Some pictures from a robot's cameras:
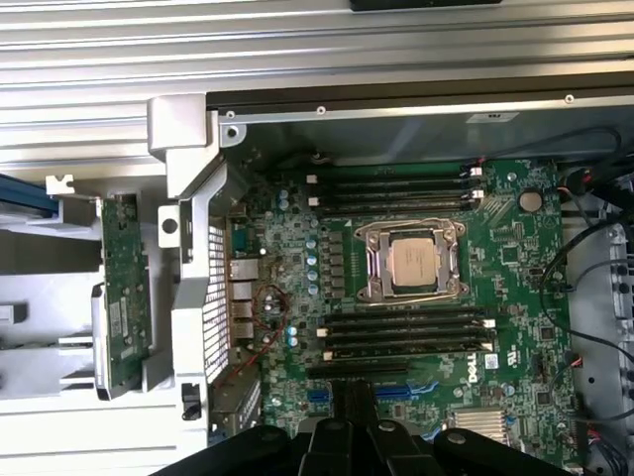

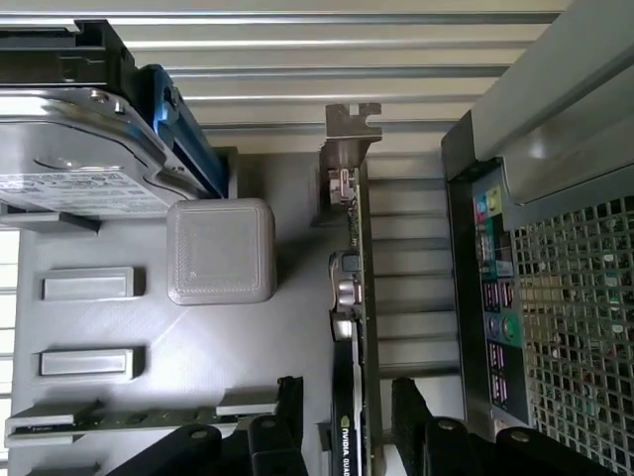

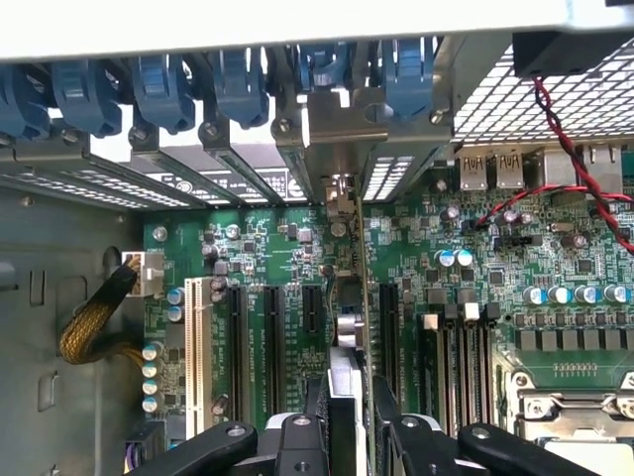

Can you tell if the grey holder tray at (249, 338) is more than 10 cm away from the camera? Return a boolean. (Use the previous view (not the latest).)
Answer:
true
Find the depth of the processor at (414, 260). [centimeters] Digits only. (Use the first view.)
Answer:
35.2
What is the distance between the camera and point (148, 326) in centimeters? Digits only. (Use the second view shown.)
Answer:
23.5
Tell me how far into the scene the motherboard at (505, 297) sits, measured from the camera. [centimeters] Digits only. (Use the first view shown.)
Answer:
35.6
